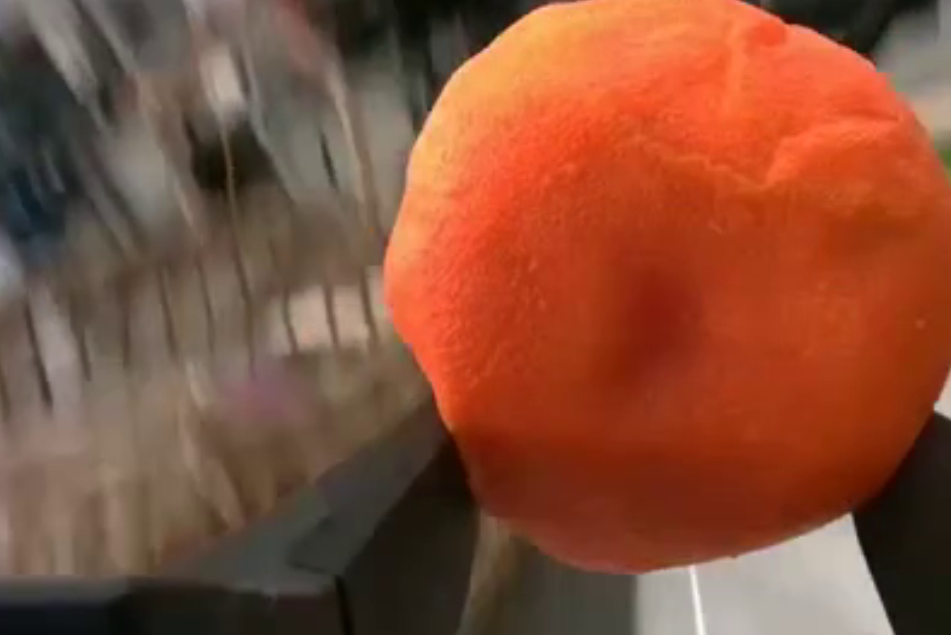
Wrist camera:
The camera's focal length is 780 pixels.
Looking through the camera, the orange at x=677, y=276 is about 82 mm away.
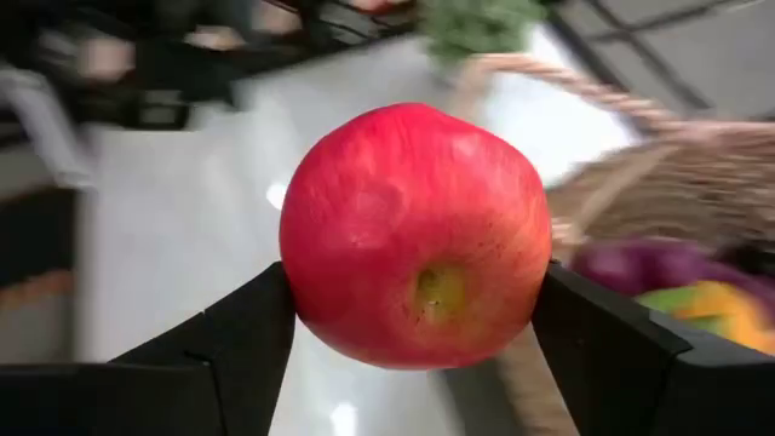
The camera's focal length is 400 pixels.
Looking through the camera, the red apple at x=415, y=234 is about 79 mm away.
